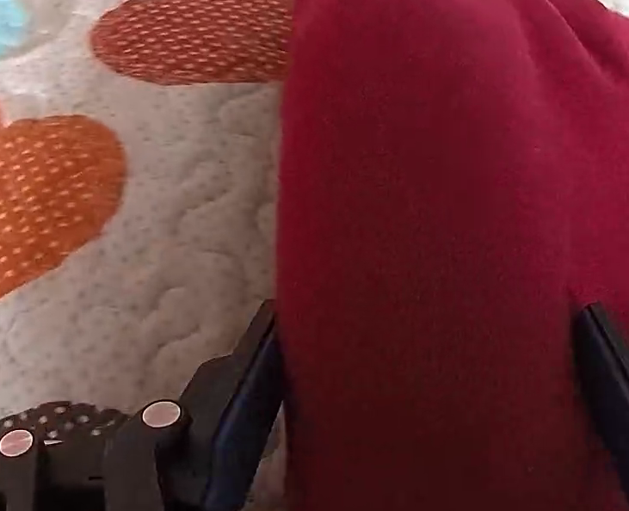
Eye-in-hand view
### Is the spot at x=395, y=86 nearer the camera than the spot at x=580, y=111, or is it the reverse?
the spot at x=395, y=86

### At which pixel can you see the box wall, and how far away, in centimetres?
no box wall in view

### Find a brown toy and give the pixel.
brown toy not visible

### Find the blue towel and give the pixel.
not in this picture

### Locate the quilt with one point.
x=10, y=226

